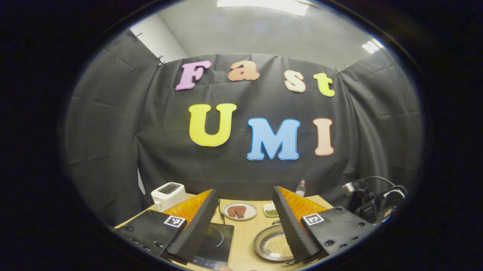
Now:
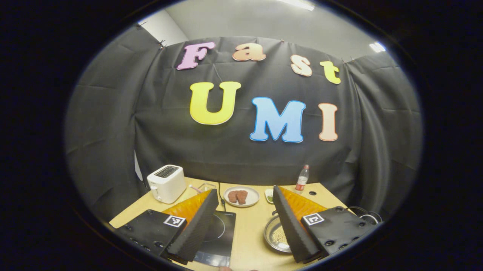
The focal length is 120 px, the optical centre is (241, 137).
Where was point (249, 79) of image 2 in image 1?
[245, 100]
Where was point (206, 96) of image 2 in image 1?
[204, 118]
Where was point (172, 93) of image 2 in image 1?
[172, 114]
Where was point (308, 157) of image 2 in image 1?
[305, 172]
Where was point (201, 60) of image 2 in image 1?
[198, 81]
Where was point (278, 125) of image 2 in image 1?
[273, 145]
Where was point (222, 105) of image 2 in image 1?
[220, 127]
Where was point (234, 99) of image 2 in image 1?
[230, 121]
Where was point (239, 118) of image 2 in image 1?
[235, 139]
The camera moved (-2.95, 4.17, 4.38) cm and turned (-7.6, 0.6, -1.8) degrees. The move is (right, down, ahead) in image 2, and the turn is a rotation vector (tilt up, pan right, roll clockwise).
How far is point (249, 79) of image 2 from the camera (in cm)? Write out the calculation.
Same point in image 1: (245, 100)
Lens distortion: too large to triangulate
Depth by eye ≈ 72.7 cm
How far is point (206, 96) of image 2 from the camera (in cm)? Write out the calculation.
Same point in image 1: (204, 118)
Lens distortion: too large to triangulate
Depth by eye ≈ 72.7 cm
